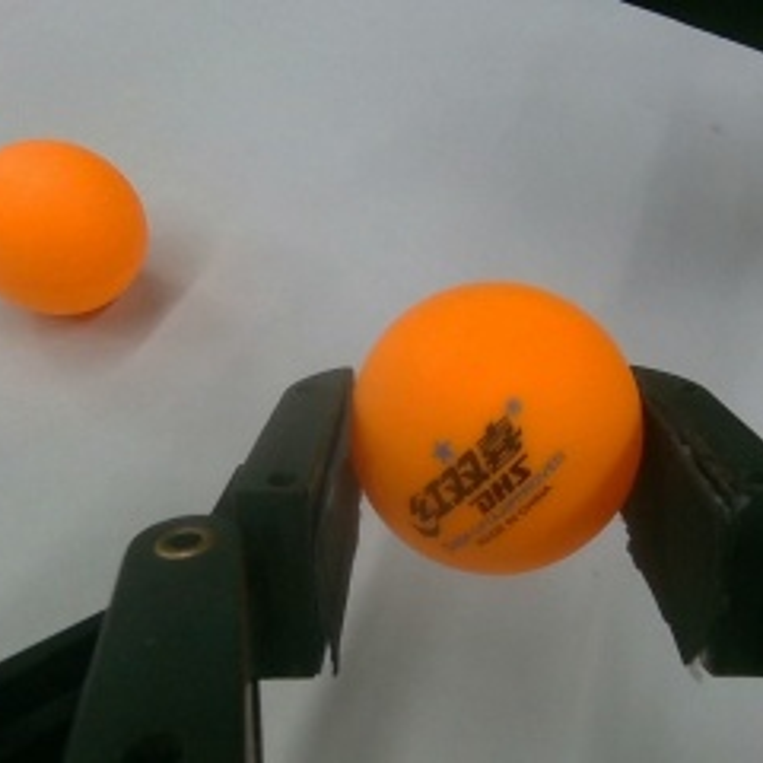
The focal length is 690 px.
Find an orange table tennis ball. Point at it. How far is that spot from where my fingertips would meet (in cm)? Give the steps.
Where the fingertips would meet: pixel (482, 427), depth ~ 11.4 cm
Orange table tennis ball: pixel (494, 395), depth ~ 6.9 cm
Forward = object depth - fingertip depth = 6.9 - 11.4 = -4.5 cm
Right of the fingertips ~ -0.3 cm
Down from the fingertips ~ -0.6 cm
Distance = sqrt(forward**2 + right**2 + down**2) = sqrt((-4.5)**2 + (-0.3)**2 + (-0.6)**2) = 4.5 cm
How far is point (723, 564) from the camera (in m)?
0.069
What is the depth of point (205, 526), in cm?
7.0
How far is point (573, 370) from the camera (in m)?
0.072
